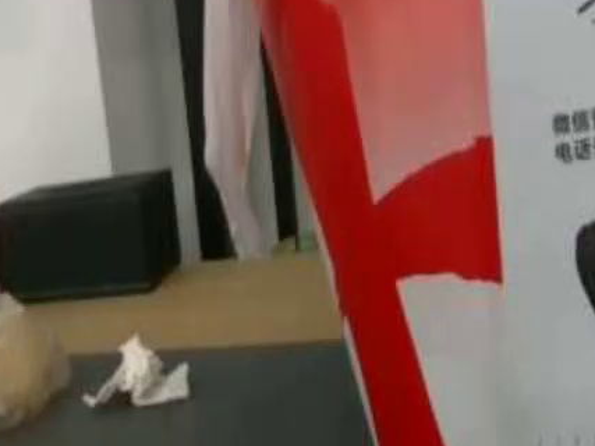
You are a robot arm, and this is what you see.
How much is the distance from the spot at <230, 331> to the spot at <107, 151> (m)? Around 0.338 m.
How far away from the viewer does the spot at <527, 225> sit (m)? I'd say 0.200 m.
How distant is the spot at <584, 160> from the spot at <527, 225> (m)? ~0.020 m
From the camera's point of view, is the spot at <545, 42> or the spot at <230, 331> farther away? That would be the spot at <230, 331>.
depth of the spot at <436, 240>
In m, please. 0.211 m or so.
